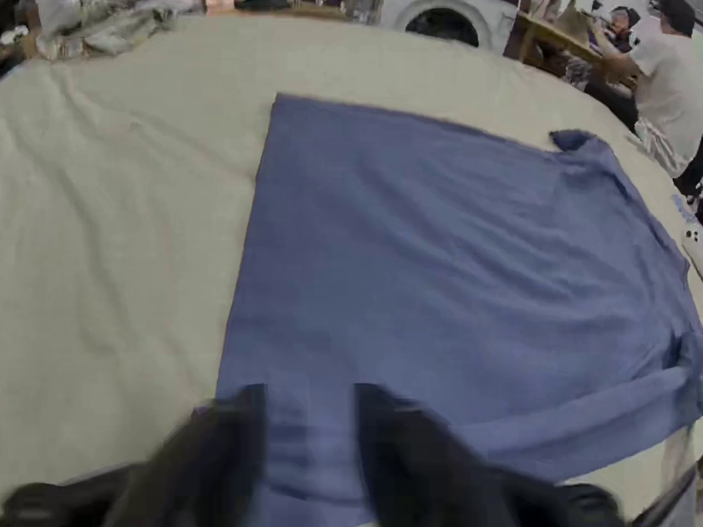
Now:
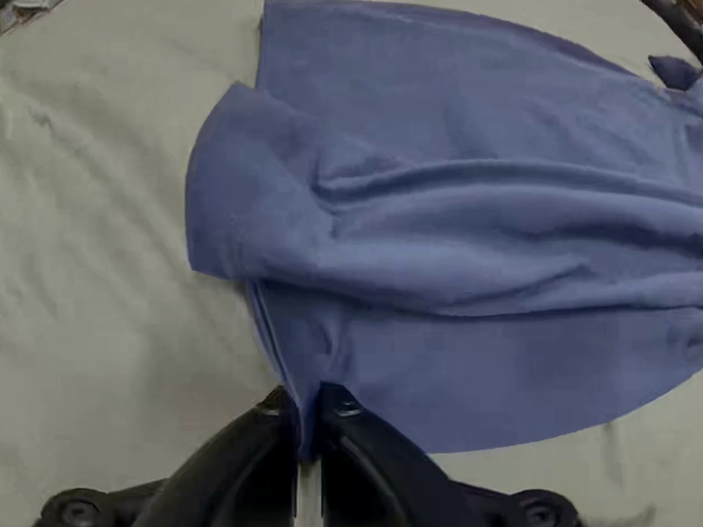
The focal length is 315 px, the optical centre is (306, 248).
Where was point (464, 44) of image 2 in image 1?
[384, 124]
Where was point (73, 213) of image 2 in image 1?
[159, 175]
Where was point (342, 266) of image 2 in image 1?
[299, 209]
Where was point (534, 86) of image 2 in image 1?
[423, 146]
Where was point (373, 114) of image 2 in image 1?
[324, 155]
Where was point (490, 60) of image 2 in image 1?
[398, 133]
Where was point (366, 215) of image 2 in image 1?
[312, 194]
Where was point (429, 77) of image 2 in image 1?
[358, 140]
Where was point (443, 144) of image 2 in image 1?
[357, 170]
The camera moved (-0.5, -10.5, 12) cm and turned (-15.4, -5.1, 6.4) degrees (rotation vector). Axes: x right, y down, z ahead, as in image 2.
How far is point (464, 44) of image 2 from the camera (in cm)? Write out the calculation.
In image 1: (384, 124)
Lens distortion: too large to triangulate
Estimated depth ≈ 15.6 cm
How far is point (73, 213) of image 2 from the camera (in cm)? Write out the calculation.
In image 1: (159, 175)
Lens distortion: too large to triangulate
Estimated depth ≈ 13.0 cm
